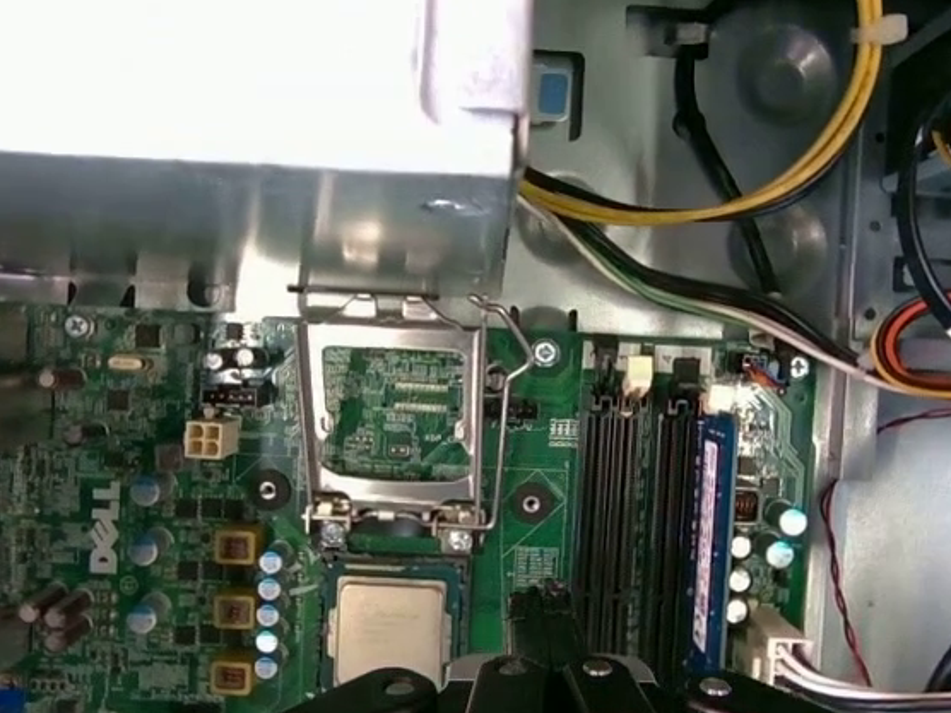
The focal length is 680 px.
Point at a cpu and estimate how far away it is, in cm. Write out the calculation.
Pixel: (392, 633)
Edges: (329, 625), (449, 627)
Size in the image = sqrt((449 - 329)^2 + (627 - 625)^2) = 120 px
True size ≈ 3.3 cm
Depth = focal length * true size / size in the image = 680 * 3.3 / 120 = 18.7 cm
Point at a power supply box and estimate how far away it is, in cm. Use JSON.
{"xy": [214, 55], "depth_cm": 5.1}
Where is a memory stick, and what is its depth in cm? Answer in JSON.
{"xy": [717, 518], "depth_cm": 16.8}
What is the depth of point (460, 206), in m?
0.065
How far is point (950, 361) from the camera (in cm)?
17.2
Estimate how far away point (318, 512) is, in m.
0.189
